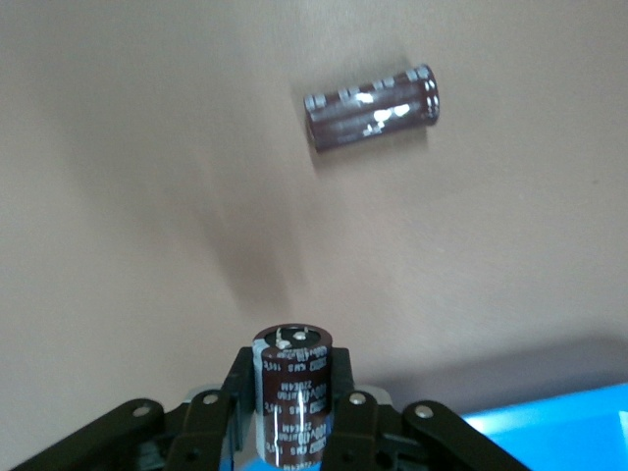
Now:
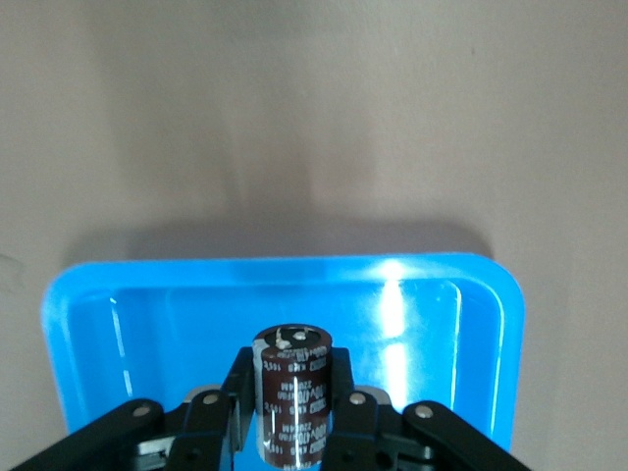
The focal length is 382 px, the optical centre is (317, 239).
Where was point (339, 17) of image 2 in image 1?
[462, 177]
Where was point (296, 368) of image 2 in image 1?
moved
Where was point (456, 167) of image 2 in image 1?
[598, 287]
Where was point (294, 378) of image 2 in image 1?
moved
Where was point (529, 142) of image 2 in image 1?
out of view
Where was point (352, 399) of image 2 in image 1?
on the gripper
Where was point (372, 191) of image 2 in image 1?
[518, 324]
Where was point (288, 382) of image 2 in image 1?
moved
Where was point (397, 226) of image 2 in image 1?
[549, 351]
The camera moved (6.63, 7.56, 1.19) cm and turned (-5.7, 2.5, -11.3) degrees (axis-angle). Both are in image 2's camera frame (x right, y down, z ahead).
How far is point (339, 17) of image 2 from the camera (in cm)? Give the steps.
In image 1: (462, 177)
Lens distortion: small
Without the rotation = (462, 177) rotated by (5.7, -2.5, 11.3) degrees = (459, 167)
Shift in y = 167 − 17 = 150 px
Pixels from centre = 167 − 239 = -72 px
Depth = (focal length × move down − pixels from centre × move ahead) / shift = (382 × 7.56 − (-72) × 1.19) / 150 = (2887.92 − (-85.68)) / 150 = 2973.6 / 150 = 19.8 cm
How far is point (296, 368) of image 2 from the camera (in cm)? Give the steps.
In image 1: it moved, so can't triangulate
Depth by eye ≈ 13.0 cm
